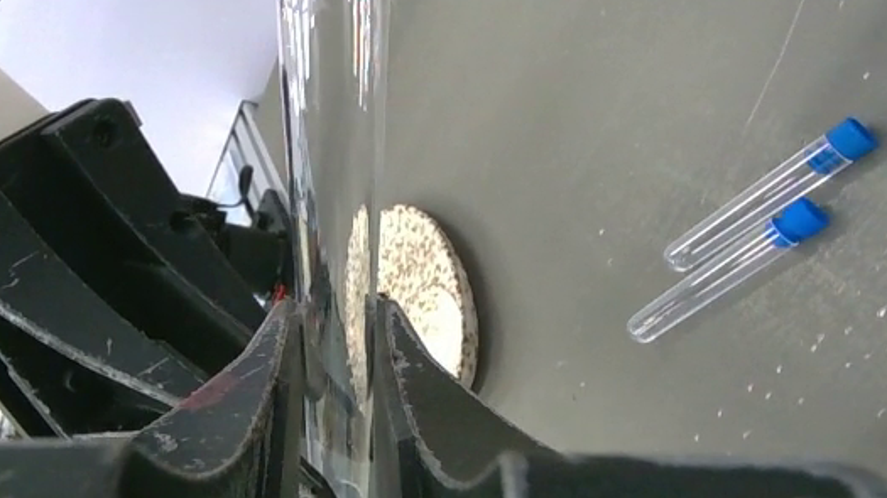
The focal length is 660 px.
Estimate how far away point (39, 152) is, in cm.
18.0
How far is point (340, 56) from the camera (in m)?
0.09
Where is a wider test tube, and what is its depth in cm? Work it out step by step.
Location: (845, 142)
Edges: (669, 262), (867, 129)
Apparent span = √((867 - 669)² + (262 - 129)²) = 239 px
Physical span ≈ 8.7 cm
Distance from the camera = focal length · physical span / apparent span = 660 · 8.7 / 239 = 24.0 cm
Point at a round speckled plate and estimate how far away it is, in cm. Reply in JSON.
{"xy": [421, 272], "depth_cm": 43.5}
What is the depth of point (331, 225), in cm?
10.9
